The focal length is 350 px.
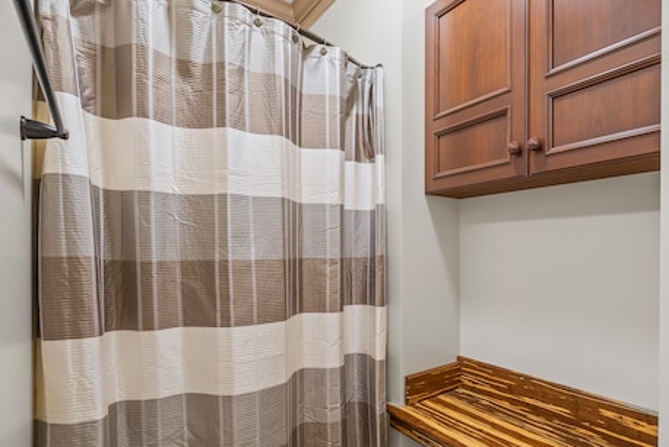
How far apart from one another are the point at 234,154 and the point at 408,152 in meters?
0.68

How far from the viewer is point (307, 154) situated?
1293 mm

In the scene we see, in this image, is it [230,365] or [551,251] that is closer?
[230,365]

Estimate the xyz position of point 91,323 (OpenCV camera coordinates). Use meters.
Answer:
(-0.58, 0.24, 0.88)

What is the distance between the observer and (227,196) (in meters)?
1.07

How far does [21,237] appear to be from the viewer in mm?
763

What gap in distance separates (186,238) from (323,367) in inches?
25.2

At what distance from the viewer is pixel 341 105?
1.36m

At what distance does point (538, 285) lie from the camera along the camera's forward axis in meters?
1.26

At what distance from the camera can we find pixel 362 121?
1.41 metres

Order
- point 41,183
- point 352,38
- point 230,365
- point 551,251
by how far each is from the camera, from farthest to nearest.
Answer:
point 352,38 > point 551,251 > point 230,365 > point 41,183

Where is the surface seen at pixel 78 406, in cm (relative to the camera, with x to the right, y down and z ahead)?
(-59, 43, 85)

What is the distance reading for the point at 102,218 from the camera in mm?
983

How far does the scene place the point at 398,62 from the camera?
141 centimetres

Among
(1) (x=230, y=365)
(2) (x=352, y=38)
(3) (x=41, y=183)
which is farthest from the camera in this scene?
(2) (x=352, y=38)

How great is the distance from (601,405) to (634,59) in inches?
40.8

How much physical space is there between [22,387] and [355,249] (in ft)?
3.17

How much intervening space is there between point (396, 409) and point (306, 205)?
85 centimetres

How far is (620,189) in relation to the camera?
3.49 feet

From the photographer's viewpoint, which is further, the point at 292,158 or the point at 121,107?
the point at 292,158

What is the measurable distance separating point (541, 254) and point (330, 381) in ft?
3.02

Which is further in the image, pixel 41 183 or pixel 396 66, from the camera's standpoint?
pixel 396 66

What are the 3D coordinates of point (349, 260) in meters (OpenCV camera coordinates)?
(0.07, 0.15, 1.35)
